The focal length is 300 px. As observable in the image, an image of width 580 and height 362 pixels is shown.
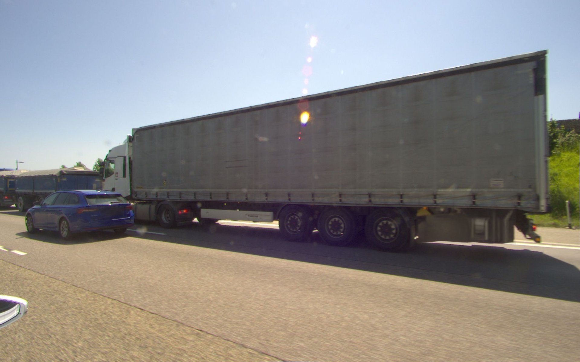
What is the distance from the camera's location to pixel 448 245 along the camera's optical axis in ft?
26.3

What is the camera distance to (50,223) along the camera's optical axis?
370 inches

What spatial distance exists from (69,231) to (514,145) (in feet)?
37.4

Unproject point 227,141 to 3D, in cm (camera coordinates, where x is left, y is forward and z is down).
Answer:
(208, 973, -144)

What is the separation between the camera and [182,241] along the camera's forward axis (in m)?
8.45

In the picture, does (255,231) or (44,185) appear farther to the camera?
(44,185)

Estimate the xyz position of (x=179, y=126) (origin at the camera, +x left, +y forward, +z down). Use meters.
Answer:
(4.09, 10.98, -2.15)

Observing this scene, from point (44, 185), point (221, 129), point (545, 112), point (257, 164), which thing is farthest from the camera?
point (44, 185)

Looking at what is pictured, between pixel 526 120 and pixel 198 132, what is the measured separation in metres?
9.11

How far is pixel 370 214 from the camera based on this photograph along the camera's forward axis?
765 cm

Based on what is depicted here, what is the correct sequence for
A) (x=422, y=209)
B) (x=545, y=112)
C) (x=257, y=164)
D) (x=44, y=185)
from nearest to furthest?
1. (x=545, y=112)
2. (x=422, y=209)
3. (x=257, y=164)
4. (x=44, y=185)

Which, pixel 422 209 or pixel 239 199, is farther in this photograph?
pixel 239 199

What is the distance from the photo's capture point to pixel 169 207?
11374mm

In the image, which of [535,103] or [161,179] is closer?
[535,103]

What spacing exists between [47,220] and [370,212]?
1005 centimetres

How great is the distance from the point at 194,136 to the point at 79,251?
4965 mm

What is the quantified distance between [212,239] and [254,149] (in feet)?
9.49

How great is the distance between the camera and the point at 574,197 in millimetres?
14364

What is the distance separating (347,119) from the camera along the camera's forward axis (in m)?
7.53

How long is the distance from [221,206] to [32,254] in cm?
522

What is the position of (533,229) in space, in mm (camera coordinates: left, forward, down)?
(-4655, 5690, 792)

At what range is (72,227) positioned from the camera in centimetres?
857

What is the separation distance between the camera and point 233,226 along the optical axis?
1198 cm
